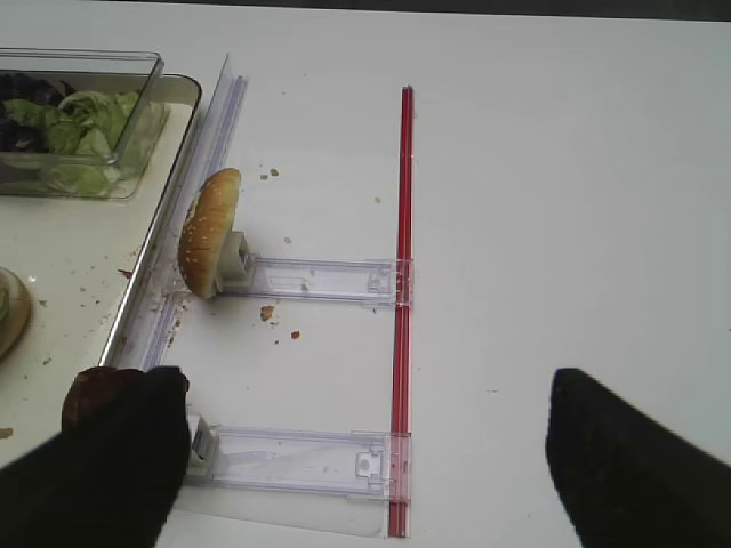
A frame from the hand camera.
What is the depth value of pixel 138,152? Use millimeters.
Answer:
468 mm
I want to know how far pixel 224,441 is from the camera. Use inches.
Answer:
13.4 in
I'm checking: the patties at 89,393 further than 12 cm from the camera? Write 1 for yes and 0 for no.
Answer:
1
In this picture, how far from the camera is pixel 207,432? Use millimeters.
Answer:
319 mm
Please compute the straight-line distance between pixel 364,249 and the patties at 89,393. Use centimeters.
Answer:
21.1 cm
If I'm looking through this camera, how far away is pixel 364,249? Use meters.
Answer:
0.427 m
